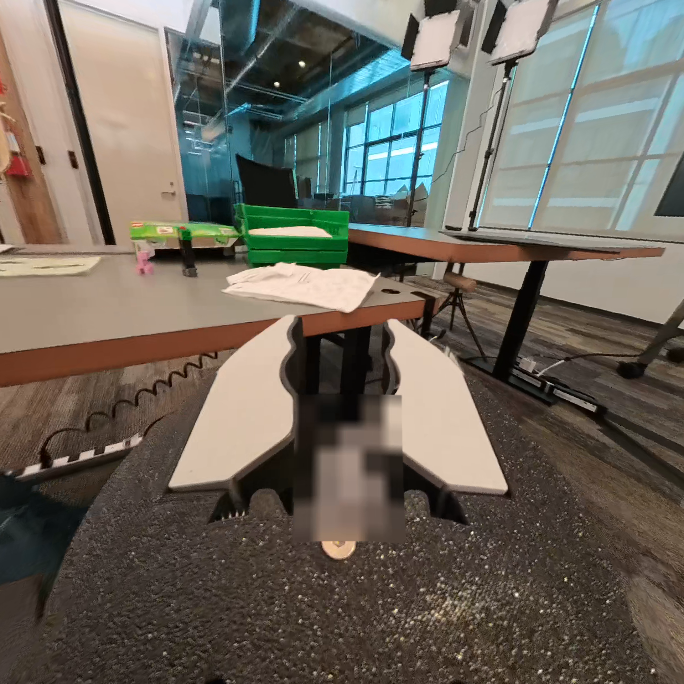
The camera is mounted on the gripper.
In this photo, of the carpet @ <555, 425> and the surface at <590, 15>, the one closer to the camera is the carpet @ <555, 425>.
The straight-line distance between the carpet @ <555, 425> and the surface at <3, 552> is 1.64 m.
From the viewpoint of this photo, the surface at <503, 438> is 0.07 m away.
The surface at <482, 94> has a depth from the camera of 3.49 m.
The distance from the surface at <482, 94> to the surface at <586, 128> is 1.26 m.
